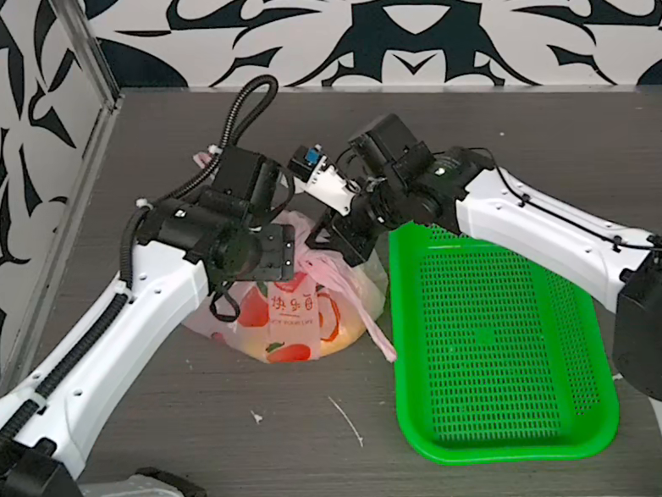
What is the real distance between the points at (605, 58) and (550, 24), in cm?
14.2
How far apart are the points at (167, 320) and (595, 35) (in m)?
0.961
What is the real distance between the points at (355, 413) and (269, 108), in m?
0.428
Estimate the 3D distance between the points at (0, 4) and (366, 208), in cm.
65.3
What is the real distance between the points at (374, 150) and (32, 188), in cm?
64.9
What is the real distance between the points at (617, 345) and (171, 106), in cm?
96.6
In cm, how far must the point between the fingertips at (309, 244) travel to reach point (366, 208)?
13.3
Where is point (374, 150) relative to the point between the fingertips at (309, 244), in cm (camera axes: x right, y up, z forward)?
8.8, 12.2, -13.6
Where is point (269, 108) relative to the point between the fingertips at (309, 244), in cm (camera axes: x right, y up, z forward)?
-2.9, 16.8, -12.4
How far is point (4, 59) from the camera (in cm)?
96.0
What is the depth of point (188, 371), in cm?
89.5
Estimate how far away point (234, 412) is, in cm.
85.8
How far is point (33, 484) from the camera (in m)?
0.389
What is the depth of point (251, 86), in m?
0.658
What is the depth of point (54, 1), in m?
1.100
